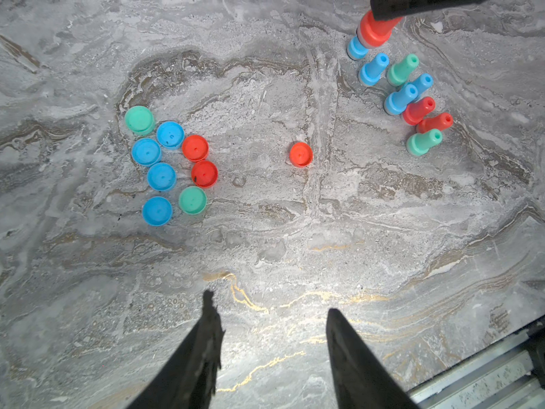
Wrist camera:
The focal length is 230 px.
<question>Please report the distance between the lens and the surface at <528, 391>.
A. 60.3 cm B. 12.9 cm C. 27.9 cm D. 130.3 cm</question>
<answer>C</answer>
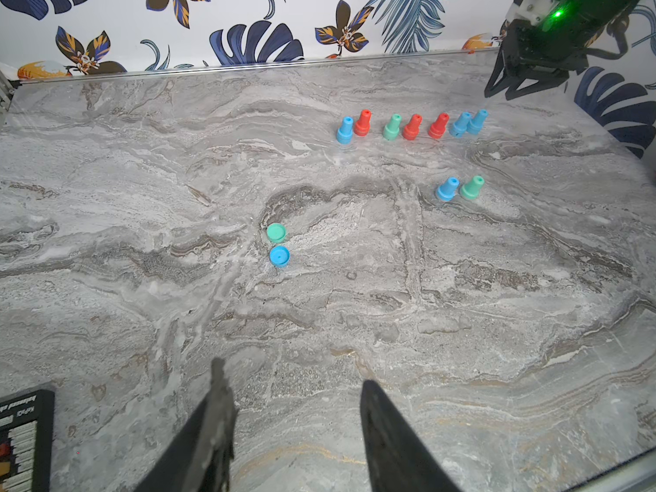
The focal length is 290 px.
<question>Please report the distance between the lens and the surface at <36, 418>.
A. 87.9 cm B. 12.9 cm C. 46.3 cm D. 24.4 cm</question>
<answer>D</answer>
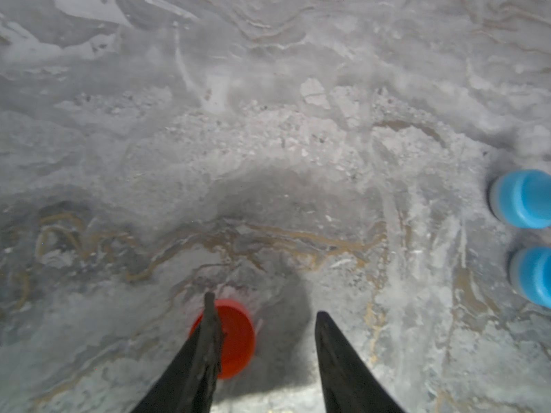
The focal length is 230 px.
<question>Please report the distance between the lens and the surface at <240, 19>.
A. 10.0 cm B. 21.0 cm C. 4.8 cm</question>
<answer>A</answer>
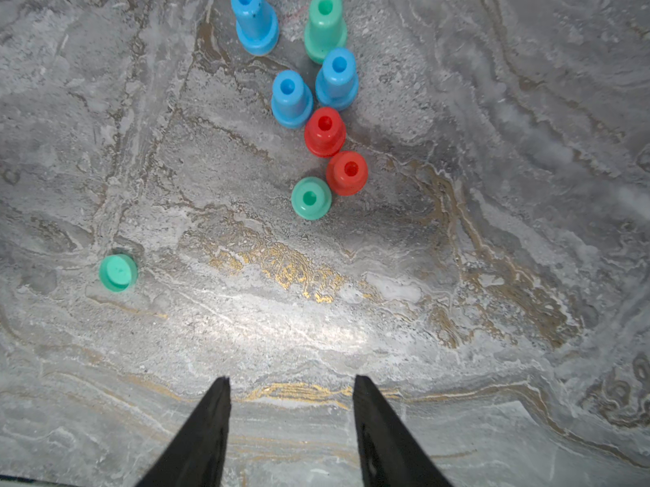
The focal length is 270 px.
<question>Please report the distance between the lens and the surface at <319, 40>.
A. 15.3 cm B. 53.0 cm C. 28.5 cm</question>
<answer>A</answer>
